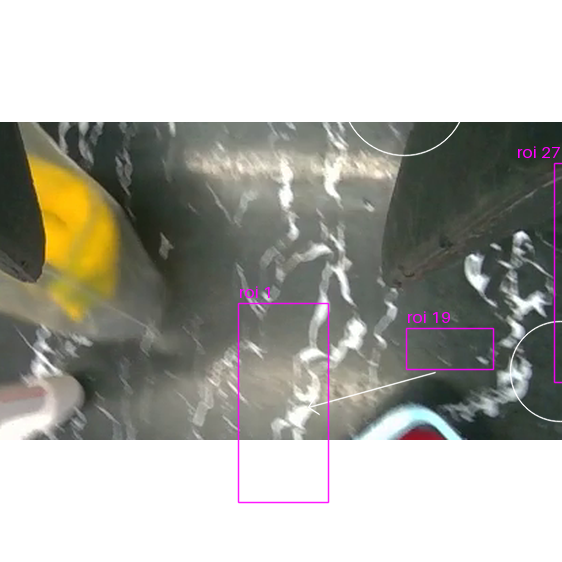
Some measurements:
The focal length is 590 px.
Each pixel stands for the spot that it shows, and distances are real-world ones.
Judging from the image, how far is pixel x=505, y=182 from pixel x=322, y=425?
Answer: approx. 346 mm
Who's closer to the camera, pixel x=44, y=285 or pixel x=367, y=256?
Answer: pixel x=44, y=285
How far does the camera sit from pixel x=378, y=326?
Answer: approx. 419 mm
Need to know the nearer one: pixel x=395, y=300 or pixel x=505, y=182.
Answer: pixel x=505, y=182
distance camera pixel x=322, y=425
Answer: approx. 421 mm
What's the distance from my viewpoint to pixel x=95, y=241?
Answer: approx. 387 mm
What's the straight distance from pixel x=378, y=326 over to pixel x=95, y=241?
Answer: approx. 202 mm
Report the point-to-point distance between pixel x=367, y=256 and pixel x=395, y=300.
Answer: approx. 36 mm
